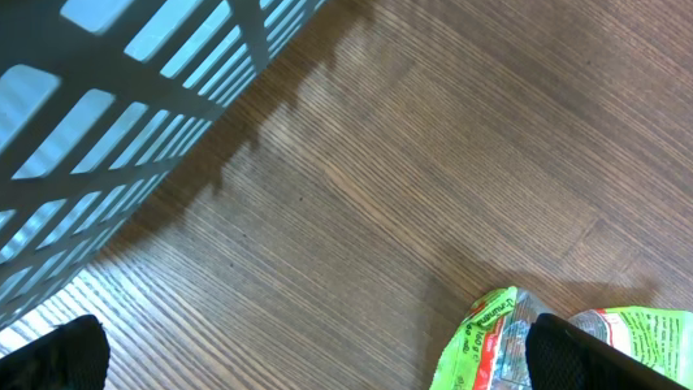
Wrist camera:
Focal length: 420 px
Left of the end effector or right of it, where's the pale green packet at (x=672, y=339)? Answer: Right
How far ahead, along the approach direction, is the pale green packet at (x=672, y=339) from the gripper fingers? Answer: 5.0in
